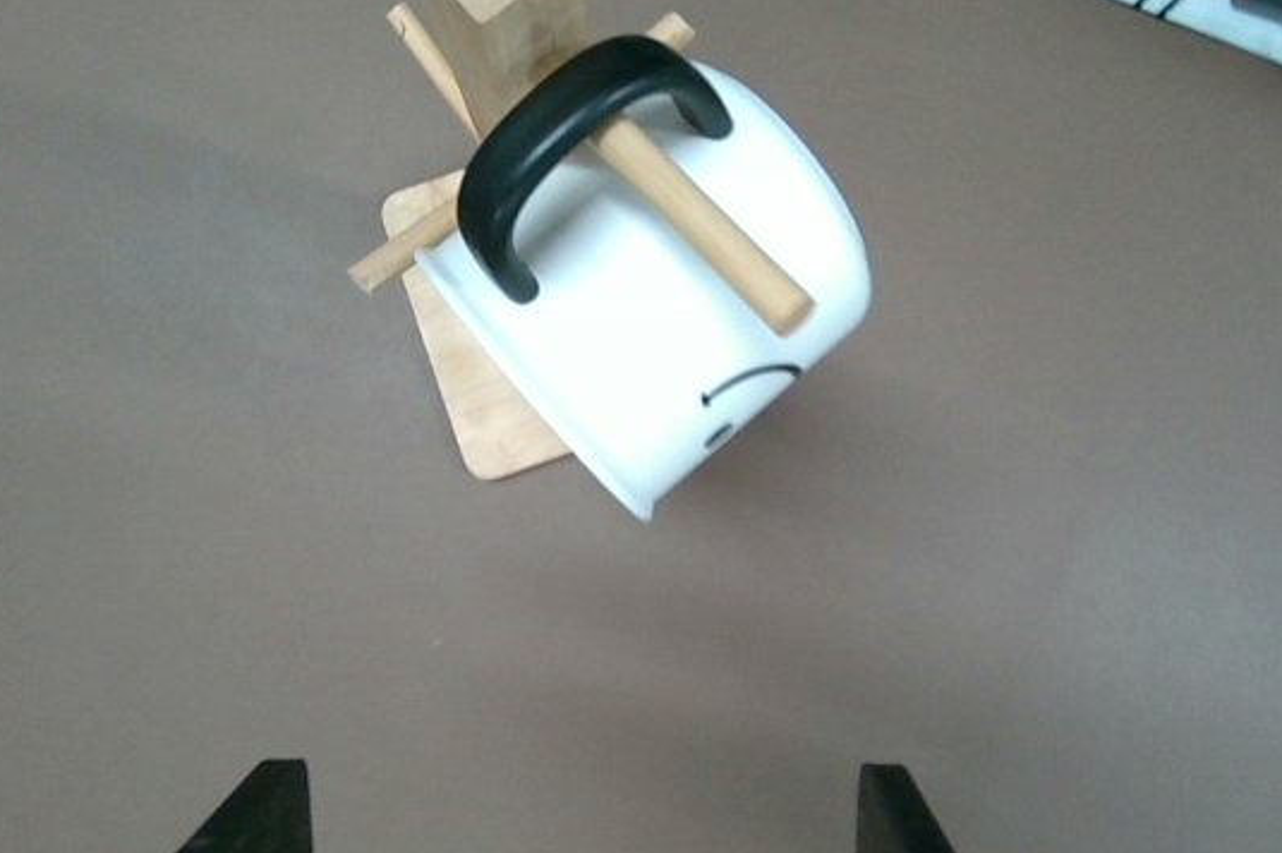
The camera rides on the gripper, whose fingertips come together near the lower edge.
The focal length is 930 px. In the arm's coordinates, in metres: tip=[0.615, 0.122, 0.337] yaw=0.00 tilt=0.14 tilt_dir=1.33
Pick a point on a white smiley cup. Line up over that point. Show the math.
White smiley cup: at (631, 346)
Spot straight below the gripper: (605, 608)
Offset right in the picture ≈ 0.011 m
Offset up in the picture ≈ 0.091 m
Picture right, in the arm's axes = (cos(yaw), sin(yaw)) = (cos(0.00), sin(0.00)) = (1.000, 0.000)
Picture up, in the arm's axes = (-sin(yaw), cos(yaw)) = (0.000, 1.000)
Move = offset right × picture right + offset up × picture up = 0.011 × (1.000, 0.000) + 0.091 × (0.000, 1.000) = (0.011, 0.091) m
Goal = tip + move = (0.615, 0.122) + (0.011, 0.091) = (0.626, 0.213) m
Length of the move = √(0.011² + 0.091²) = 0.092 m
Lined up to begin with (within 0.02 m)? 0.092 ≥ 0.02, so no
